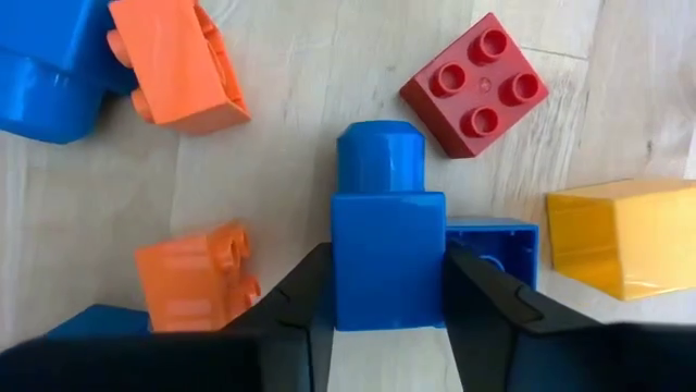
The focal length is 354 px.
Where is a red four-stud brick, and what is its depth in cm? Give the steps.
Position in the image: (476, 85)
Edges: (441, 51), (507, 129)
Span in the image = sqrt((507 - 441)^2 + (129 - 51)^2) = 102 px
Physical span ≈ 3.1 cm
Depth = focal length * physical span / span in the image = 354 * 3.1 / 102 = 10.8 cm
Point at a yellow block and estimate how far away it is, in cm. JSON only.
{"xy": [626, 238], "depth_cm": 10.0}
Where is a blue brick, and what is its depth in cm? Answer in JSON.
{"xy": [388, 242], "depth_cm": 9.4}
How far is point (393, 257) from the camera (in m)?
0.09
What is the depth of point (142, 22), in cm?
8.5
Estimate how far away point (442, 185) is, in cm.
12.6
